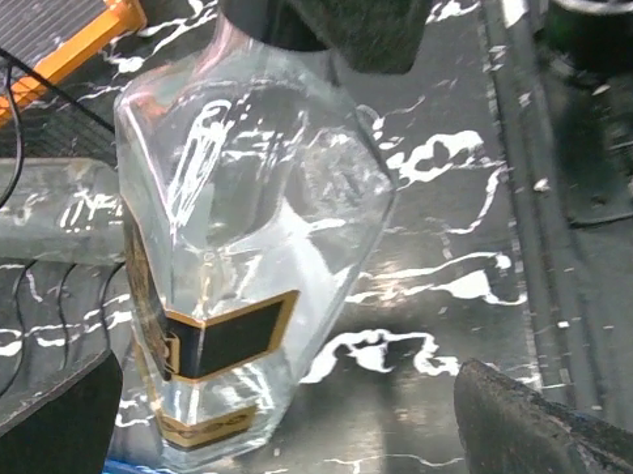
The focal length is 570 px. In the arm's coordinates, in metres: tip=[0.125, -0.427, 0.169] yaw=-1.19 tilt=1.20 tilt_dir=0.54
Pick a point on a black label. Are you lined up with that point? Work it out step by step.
Black label: pixel (196, 349)
Going straight down, the gripper lands at: (398, 418)
Offset right in the picture: about -0.020 m
Offset up in the picture: about 0.005 m
Picture right, in the arm's axes = (cos(yaw), sin(yaw)) = (cos(-1.19), sin(-1.19)) = (0.372, -0.928)
Picture up, in the arm's axes = (-sin(yaw), cos(yaw)) = (0.928, 0.372)
Move = offset right * picture right + offset up * picture up = -0.020 * (0.372, -0.928) + 0.005 * (0.928, 0.372) = (-0.003, 0.020) m
Goal = tip + move = (0.125, -0.427) + (-0.003, 0.020) = (0.122, -0.407) m
Length of the move = sqrt((-0.003)^2 + 0.020^2) = 0.02022 m
Lined up (within 0.02 m)? 0.02022 >= 0.02, so no
